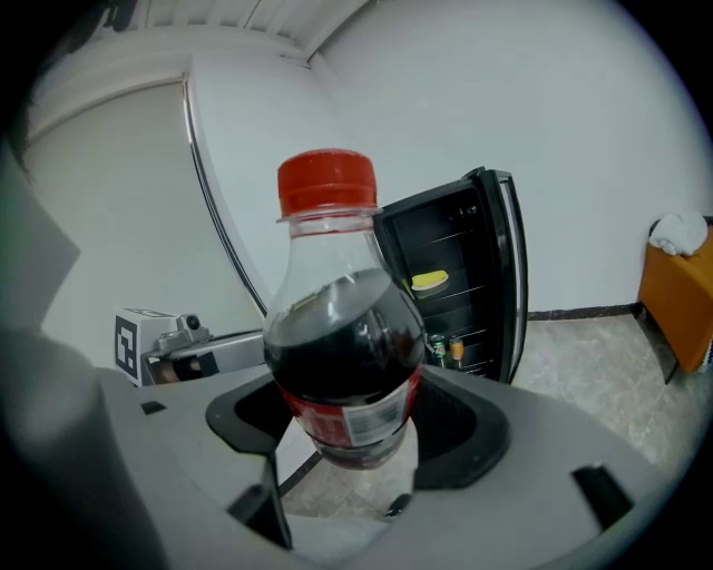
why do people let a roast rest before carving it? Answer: resting lets the juices settle back into the meat so it stays moist when you cut it.
How much farther from the camera is the surface at 349,137 than the cola bottle at 340,357? A rough figure will do. Answer: About 1.00 m.
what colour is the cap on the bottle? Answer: the cap is red.
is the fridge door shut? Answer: no, the fridge door is open.
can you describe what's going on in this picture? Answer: a gripper is holding a plastic bottle of dark soda up close to the camera. behind it there's a small black fridge with a few items inside, set against a pale wall. an orange seat with something white on it sits off to the right.
What's the length of the vector from the surface at 446,188 to the cola bottle at 340,357? A rough figure will do. Answer: It's about 0.57 m.
